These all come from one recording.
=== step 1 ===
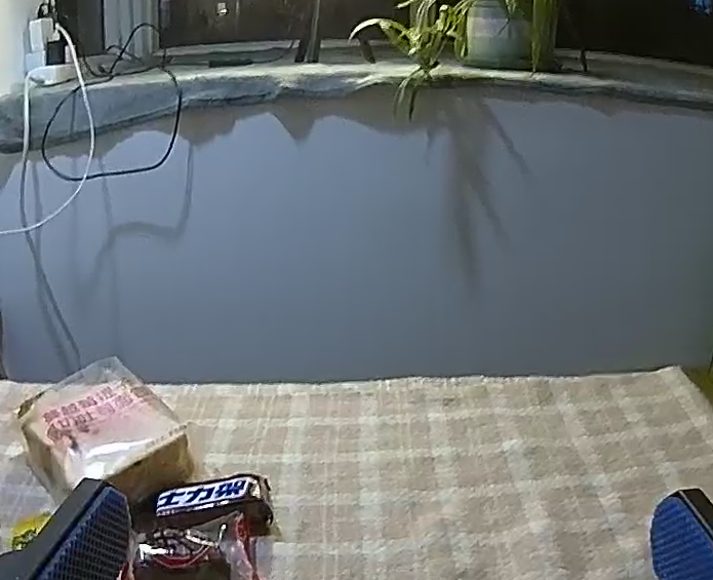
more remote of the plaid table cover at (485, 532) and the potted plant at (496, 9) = potted plant
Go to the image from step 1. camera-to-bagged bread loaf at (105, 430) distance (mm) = 343
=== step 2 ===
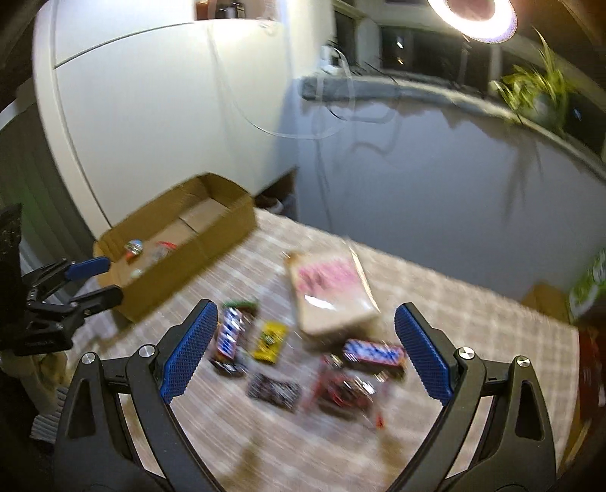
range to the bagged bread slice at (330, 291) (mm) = 229
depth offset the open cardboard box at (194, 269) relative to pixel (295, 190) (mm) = -606
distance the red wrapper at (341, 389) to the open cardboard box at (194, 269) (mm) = 240
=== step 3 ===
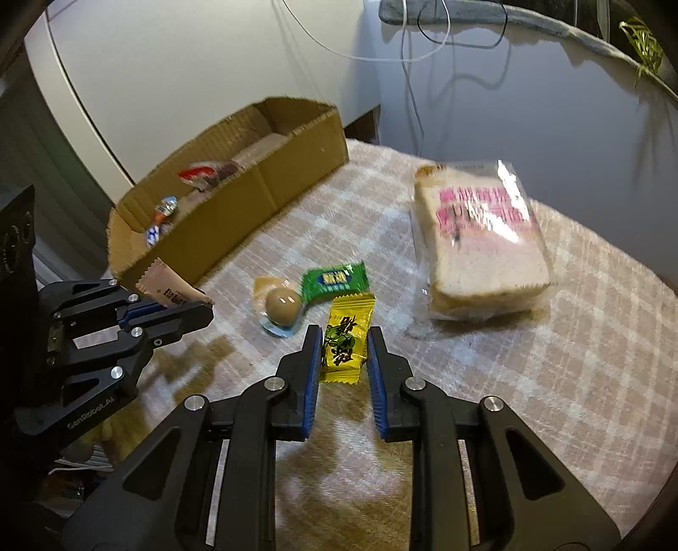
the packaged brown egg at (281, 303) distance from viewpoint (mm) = 169
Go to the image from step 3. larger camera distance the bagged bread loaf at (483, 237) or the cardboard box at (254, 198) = cardboard box
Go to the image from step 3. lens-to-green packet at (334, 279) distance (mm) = 178
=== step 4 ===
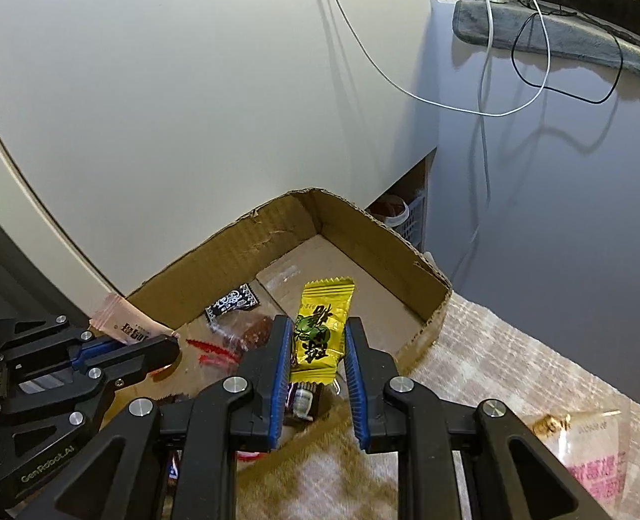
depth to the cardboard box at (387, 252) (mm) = 229
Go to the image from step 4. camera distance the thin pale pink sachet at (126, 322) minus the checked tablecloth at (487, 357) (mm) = -72
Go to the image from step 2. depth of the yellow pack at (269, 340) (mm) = 223
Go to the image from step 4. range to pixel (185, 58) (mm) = 210
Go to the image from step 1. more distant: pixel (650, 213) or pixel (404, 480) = pixel (650, 213)
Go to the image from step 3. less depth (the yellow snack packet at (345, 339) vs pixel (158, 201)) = yellow snack packet at (345, 339)
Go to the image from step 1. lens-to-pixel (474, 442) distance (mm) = 395
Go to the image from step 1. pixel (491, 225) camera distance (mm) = 826
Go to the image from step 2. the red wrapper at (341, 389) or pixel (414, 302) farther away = pixel (414, 302)
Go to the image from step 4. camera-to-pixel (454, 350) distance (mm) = 211
